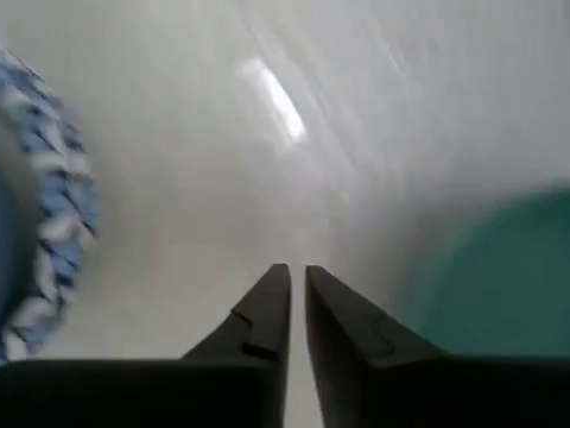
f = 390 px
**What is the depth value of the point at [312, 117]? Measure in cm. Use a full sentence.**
The point at [312, 117] lies at roughly 21 centimetres from the camera.

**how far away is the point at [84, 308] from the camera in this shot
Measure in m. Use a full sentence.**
Relative to the camera, the point at [84, 308] sits at a depth of 0.20 metres.

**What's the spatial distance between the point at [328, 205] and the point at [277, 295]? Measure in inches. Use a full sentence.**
The point at [328, 205] and the point at [277, 295] are 5 inches apart.

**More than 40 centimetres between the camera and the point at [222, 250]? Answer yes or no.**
No

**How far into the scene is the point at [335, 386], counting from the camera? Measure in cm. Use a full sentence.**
The point at [335, 386] appears at a camera distance of 7 centimetres.

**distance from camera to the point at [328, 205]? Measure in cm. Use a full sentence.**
Relative to the camera, the point at [328, 205] sits at a depth of 21 centimetres.

